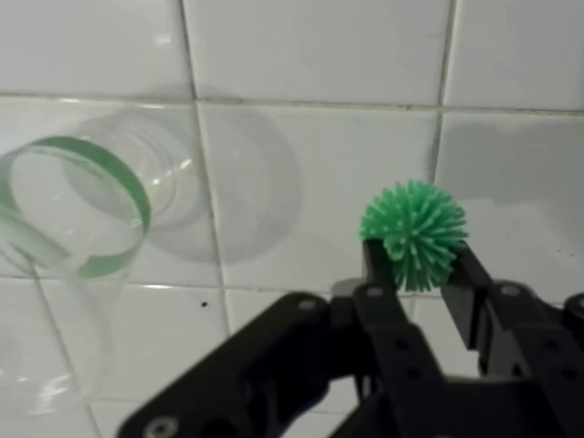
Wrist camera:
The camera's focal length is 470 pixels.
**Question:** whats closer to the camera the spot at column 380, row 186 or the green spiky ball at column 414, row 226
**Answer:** The green spiky ball at column 414, row 226

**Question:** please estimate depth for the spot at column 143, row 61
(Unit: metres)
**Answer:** About 0.217 metres

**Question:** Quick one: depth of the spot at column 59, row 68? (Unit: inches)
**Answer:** About 8.8 inches

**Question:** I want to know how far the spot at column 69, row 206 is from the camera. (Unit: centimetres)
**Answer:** About 26.5 centimetres

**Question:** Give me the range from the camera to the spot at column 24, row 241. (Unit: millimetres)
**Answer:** About 268 millimetres

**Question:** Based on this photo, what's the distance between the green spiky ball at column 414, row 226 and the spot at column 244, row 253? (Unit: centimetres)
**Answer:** About 12.8 centimetres

